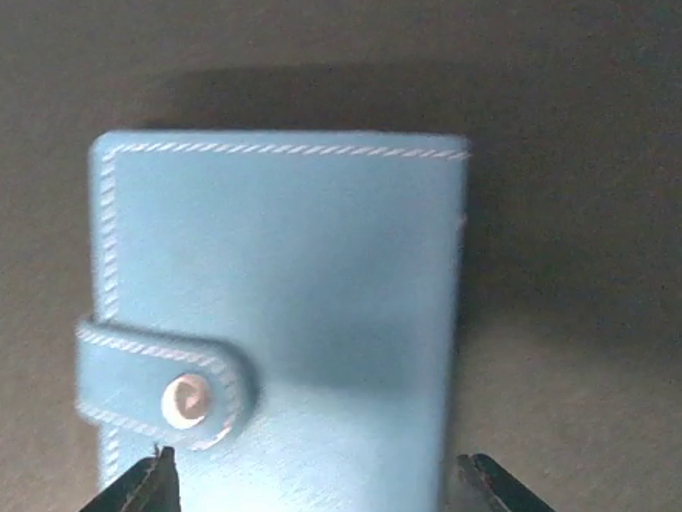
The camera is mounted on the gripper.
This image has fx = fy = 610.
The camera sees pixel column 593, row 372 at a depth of 0.13 m.
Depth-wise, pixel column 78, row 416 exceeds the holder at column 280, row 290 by 0.04 m.
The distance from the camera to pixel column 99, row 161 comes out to 0.12 m.
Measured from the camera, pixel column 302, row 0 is 0.13 m away.
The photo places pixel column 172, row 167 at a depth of 0.12 m.
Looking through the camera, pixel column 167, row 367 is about 0.12 m away.
